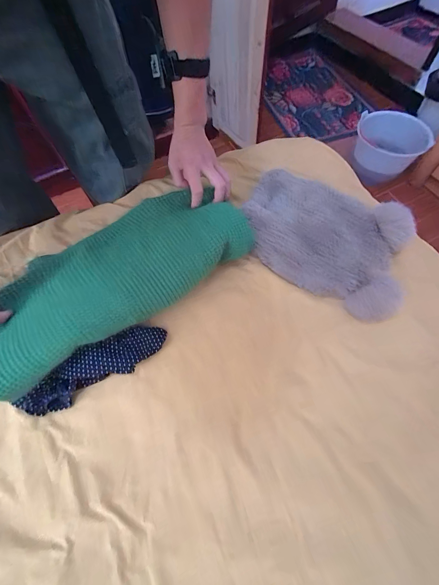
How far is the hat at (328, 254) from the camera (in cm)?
48.3
